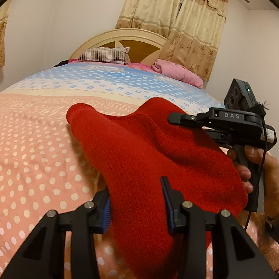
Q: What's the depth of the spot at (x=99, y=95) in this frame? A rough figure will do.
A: approx. 0.4 meters
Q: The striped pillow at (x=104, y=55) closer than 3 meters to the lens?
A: yep
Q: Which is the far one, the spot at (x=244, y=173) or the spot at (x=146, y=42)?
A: the spot at (x=146, y=42)
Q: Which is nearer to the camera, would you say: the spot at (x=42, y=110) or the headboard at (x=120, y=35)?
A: the spot at (x=42, y=110)
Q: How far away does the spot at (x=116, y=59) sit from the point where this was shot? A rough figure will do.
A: approx. 1.3 meters
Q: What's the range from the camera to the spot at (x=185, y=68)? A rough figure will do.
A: approx. 1.5 meters
